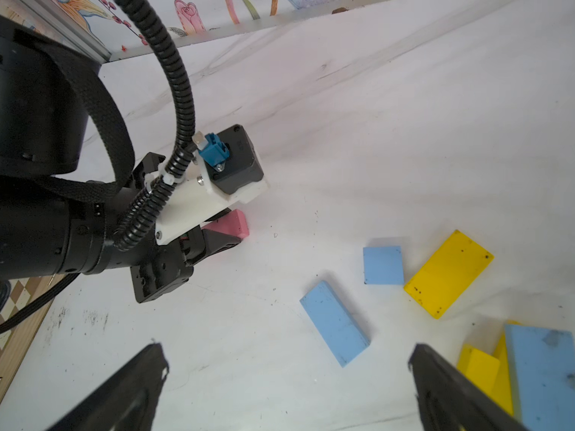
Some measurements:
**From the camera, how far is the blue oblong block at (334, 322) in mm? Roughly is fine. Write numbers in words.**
two hundred fifteen millimetres

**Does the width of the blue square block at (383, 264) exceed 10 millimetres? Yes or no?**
yes

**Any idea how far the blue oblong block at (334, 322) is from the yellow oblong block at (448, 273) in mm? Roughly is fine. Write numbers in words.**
ninety-six millimetres

